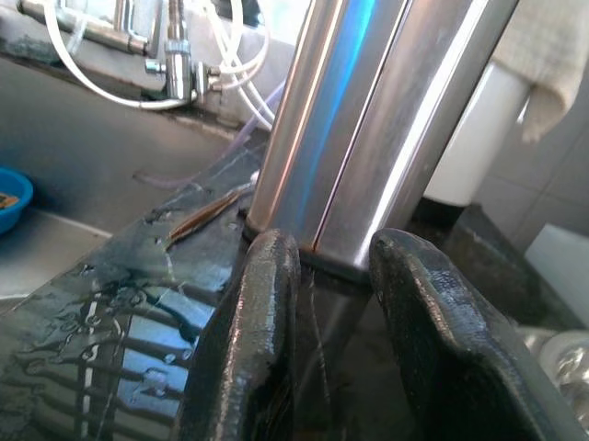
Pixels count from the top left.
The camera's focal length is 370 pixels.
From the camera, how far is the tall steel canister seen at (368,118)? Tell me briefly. About 215 millimetres from the camera.
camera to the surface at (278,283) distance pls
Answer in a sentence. It's about 68 millimetres away.
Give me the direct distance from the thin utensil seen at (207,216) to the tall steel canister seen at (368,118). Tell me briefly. roughly 136 millimetres
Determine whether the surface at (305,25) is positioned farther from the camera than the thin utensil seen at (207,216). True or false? false
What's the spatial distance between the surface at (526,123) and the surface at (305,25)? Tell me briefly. Estimated: 271 millimetres.
